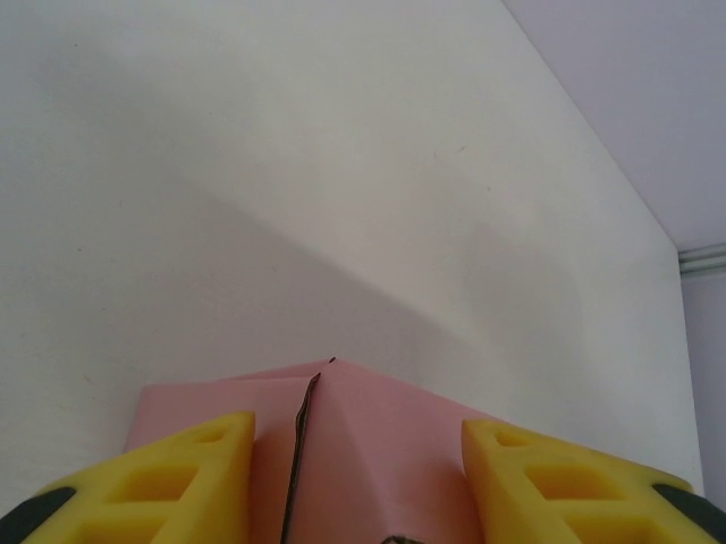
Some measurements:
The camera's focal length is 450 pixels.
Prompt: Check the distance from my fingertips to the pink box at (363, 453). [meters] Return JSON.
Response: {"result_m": 0.004}

